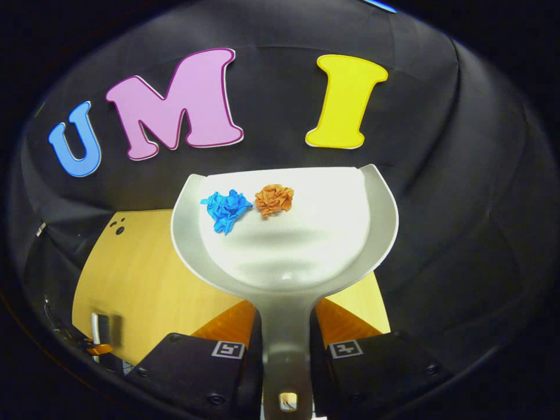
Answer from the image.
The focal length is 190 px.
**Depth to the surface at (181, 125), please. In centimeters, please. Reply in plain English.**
The range from the camera to the surface at (181, 125) is 36.6 cm.

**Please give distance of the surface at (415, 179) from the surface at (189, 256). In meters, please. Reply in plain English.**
Measured point to point, the surface at (415, 179) and the surface at (189, 256) are 0.721 m apart.

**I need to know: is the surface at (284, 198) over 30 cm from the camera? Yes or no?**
No

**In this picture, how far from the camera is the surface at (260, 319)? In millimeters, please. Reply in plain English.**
The surface at (260, 319) sits 96 mm from the camera.

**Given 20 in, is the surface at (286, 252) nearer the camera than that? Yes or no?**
Yes

